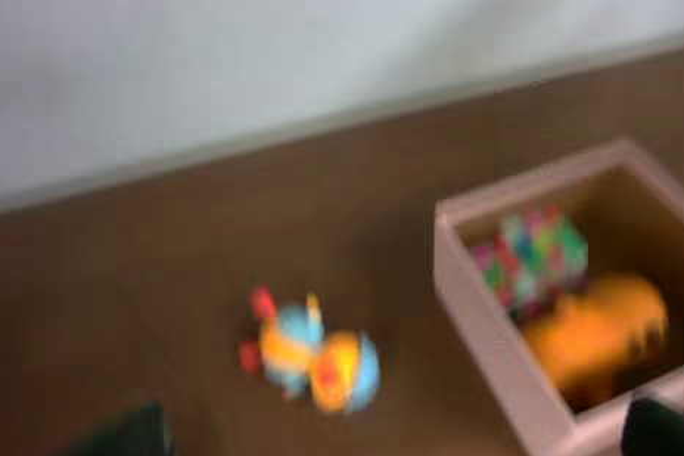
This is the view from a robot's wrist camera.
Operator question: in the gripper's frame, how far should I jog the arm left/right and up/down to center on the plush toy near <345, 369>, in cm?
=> Move 4.1 centimeters left and 16.4 centimeters down.
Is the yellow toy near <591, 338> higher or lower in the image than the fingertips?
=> The yellow toy near <591, 338> is higher in the image.
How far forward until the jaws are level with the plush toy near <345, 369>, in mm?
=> 213 millimeters from the fingertips.
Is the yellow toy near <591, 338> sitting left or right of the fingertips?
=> Easy: right.
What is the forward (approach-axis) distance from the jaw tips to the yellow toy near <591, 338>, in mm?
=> 214 millimeters more.
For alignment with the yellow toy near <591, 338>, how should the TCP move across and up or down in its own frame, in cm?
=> Move 13.9 centimeters right and 13.6 centimeters down.
